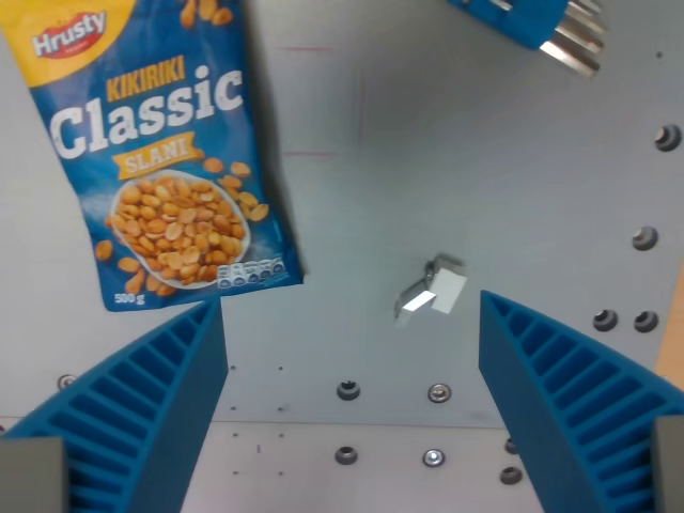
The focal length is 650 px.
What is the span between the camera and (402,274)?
45.4 centimetres

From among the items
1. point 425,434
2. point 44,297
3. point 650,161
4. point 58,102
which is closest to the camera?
point 58,102

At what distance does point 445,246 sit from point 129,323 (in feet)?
0.751

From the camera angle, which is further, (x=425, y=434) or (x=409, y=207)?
(x=425, y=434)

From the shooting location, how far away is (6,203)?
0.430m

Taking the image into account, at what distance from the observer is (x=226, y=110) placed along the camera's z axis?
37.0cm

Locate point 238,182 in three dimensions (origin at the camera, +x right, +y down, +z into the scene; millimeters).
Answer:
(-63, -53, 388)

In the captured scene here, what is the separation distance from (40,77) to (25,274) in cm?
14.3

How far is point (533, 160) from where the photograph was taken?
0.425 m

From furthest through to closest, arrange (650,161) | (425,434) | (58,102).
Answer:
1. (425,434)
2. (650,161)
3. (58,102)

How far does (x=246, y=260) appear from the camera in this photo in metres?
0.420

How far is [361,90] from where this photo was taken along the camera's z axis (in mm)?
406

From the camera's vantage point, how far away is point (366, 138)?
41.7 cm

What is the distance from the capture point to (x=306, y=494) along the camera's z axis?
1.706 feet

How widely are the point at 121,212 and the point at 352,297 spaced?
0.164 m

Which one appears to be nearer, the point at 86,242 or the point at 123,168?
the point at 123,168

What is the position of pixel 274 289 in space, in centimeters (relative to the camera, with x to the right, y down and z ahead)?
(-4.9, 1.2, 45.6)

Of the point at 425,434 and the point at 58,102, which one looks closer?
the point at 58,102

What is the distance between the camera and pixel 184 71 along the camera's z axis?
365mm

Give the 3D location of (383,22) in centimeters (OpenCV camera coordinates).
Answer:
(2.4, -14.9, 39.1)

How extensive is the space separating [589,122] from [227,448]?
1.148 ft

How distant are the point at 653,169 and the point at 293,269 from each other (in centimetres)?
24.6

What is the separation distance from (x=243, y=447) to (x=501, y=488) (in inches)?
8.18
